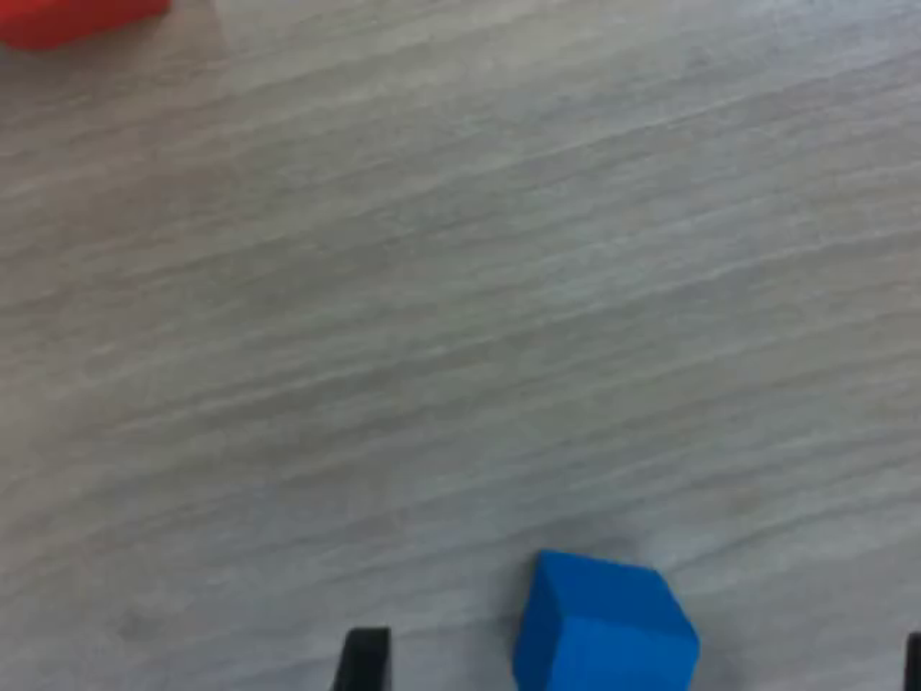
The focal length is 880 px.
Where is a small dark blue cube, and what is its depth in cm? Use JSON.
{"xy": [608, 626], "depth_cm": 15.3}
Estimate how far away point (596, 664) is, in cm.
15.4
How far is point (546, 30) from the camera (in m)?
0.153
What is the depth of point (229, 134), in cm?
15.3
